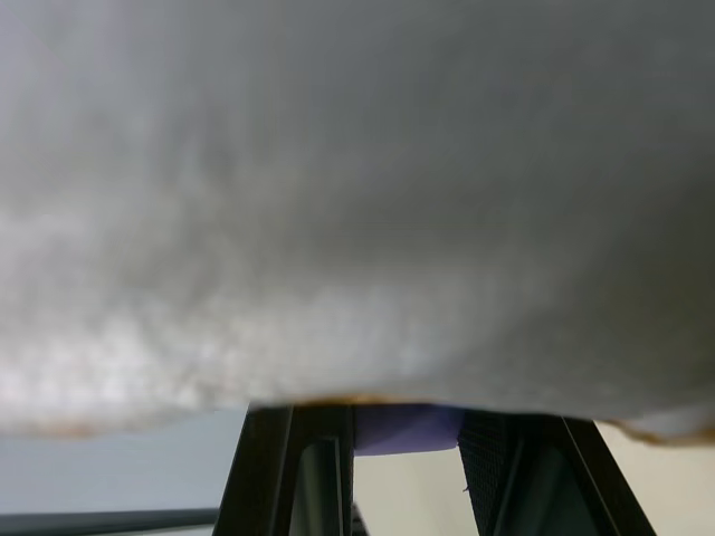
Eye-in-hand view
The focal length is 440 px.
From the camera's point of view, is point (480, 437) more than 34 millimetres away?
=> Yes.
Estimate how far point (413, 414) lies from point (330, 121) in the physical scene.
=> 42 millimetres.
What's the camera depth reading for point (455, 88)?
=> 54 millimetres.
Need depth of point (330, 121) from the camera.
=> 55 millimetres.
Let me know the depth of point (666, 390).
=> 55 millimetres.
